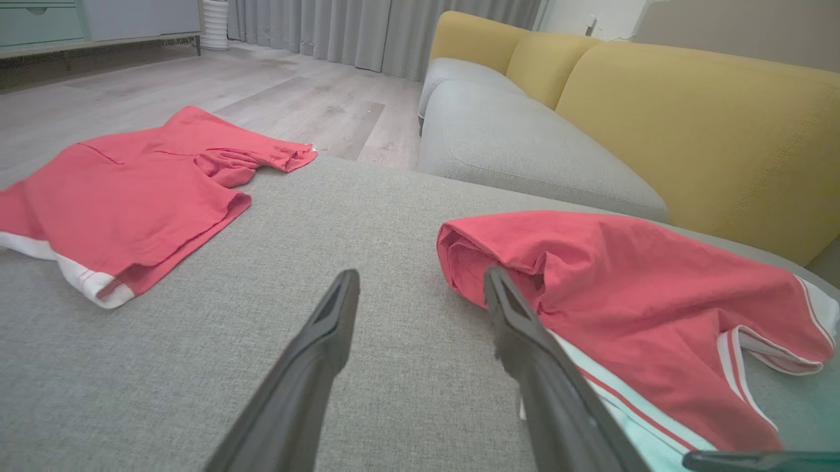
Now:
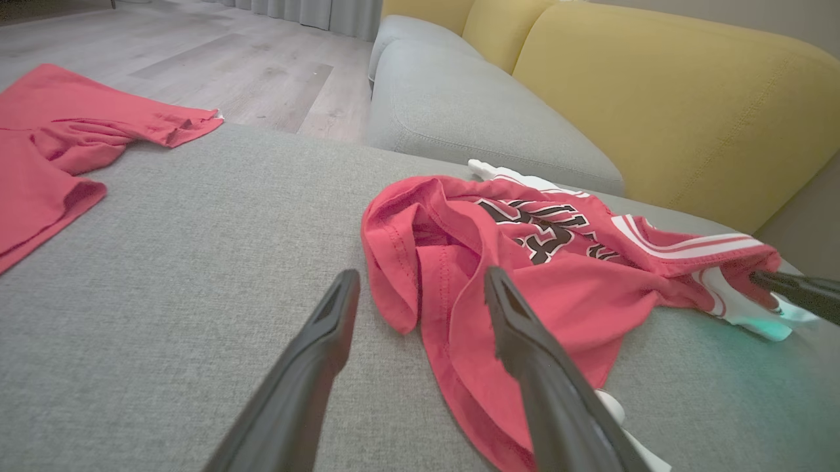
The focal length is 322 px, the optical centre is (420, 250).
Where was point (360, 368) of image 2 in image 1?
[445, 332]
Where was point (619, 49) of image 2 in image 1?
[661, 86]
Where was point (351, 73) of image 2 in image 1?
[401, 110]
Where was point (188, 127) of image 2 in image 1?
[296, 157]
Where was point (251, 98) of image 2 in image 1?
[315, 133]
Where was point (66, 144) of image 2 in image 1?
[217, 166]
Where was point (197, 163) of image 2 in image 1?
[308, 184]
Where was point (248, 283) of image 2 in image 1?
[359, 269]
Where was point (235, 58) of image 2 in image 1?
[301, 98]
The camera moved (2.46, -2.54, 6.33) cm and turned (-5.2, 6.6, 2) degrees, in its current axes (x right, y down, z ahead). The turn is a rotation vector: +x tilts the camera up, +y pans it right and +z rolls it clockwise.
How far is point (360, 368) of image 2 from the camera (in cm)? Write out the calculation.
Match in image 1: (445, 332)
Lens distortion: small
With the camera's turn undone = (445, 332) rotated by (5.2, -6.6, -2) degrees = (410, 301)
Parallax in y = 301 - 368 = -67 px
Pixels from centre = 301 - 250 = 51 px
Depth = (focal length * move down - pixels from centre * move ahead) / parallax = (322 * (-2.54) - 51 * 6.33) / (-67) = (-817.88 - 322.83) / (-67) = -1140.71 / (-67) = 17.0 cm
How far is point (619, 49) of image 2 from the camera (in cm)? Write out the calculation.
Match in image 1: (661, 86)
Lens distortion: too large to triangulate
Depth: about 86.2 cm
